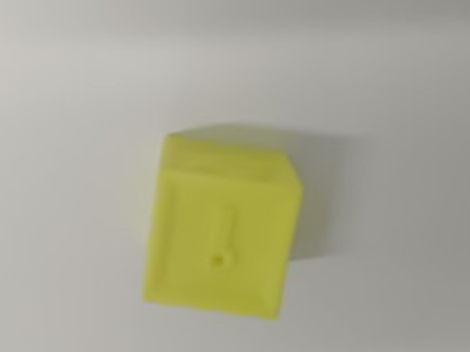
width of the small yellow cube located at (230, 200)	0.05m
range to the small yellow cube located at (230, 200)	0.30m
